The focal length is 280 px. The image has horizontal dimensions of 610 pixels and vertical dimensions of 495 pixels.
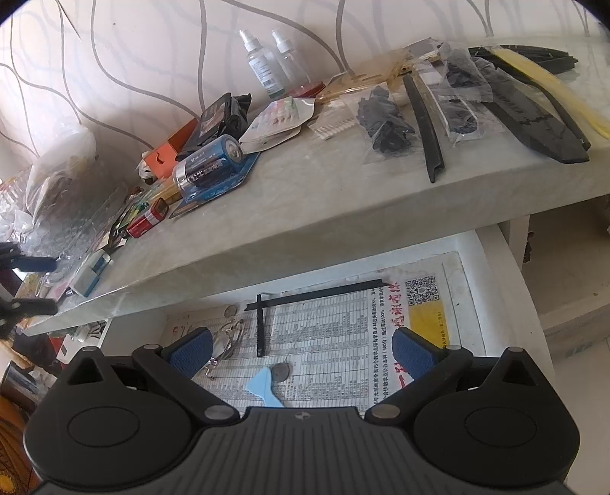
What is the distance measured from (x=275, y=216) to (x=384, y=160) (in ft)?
0.234

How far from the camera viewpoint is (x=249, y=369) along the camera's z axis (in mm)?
281

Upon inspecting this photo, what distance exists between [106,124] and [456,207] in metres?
0.684

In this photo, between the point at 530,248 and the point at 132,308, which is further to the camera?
the point at 132,308

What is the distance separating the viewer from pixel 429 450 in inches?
1.66

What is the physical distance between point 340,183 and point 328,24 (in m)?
0.367

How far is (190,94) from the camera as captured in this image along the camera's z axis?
1.417ft

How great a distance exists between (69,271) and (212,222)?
42.3 cm

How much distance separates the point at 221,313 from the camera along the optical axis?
0.355 meters

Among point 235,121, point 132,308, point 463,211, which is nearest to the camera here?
point 463,211

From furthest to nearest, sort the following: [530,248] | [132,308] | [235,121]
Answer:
1. [235,121]
2. [132,308]
3. [530,248]

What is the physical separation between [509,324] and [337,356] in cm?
16.1

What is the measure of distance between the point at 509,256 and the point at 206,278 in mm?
194

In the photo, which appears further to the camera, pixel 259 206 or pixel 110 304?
pixel 110 304

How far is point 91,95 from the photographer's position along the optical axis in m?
0.413

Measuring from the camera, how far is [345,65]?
1.242 feet

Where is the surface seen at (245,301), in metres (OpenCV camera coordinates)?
(-0.072, 0.048, 0.347)

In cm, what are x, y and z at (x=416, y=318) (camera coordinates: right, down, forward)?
(9.7, 4.8, 22.9)

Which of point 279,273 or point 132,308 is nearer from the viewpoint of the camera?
point 279,273

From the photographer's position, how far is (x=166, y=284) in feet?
0.671

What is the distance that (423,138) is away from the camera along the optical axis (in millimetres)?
132

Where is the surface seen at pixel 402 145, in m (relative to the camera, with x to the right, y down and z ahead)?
(0.055, -0.066, 0.143)

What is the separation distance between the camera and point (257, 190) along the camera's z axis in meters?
0.207
